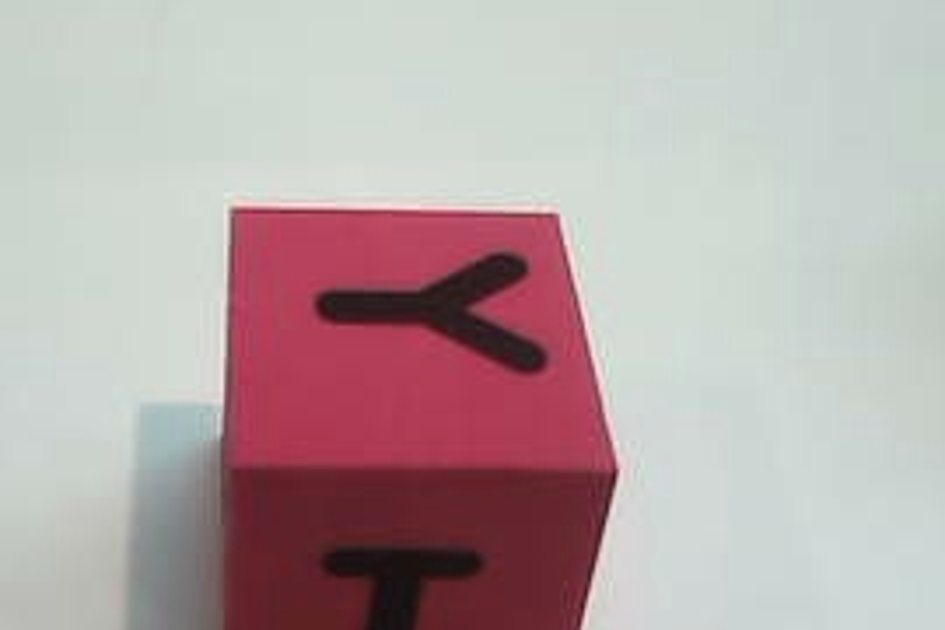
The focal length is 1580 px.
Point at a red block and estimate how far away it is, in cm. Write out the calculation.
Location: (414, 421)
Edges: (225, 452), (613, 456)
Apparent size = √((613 - 225)² + (456 - 452)²) = 388 px
Real size ≈ 5.0 cm
Depth = focal length · real size / apparent size = 1580 · 5.0 / 388 = 20.4 cm
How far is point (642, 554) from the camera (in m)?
0.254
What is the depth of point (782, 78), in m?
0.359
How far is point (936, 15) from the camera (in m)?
0.383
